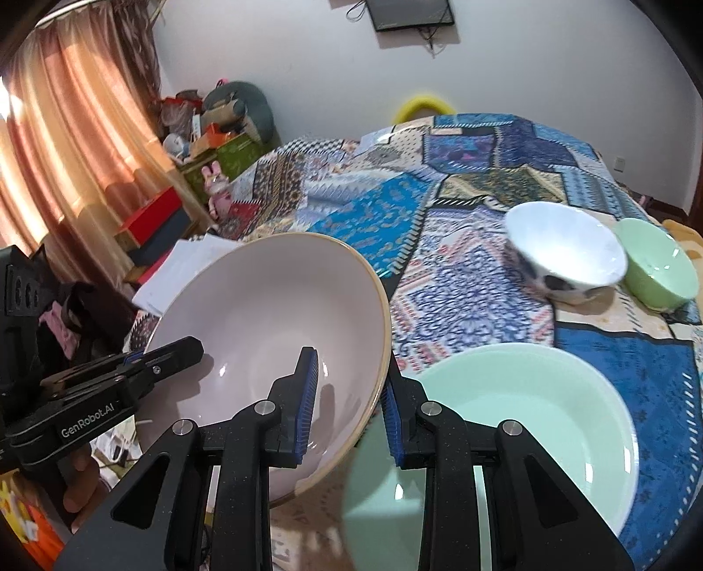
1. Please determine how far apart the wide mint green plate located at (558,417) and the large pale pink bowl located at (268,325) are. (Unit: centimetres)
21.2 cm
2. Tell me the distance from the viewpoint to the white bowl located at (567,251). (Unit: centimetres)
23.3 cm
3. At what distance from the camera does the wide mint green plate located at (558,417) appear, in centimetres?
12.5 cm
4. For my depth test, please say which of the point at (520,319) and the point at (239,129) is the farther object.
The point at (239,129)
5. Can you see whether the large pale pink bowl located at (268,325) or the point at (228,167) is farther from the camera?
The point at (228,167)
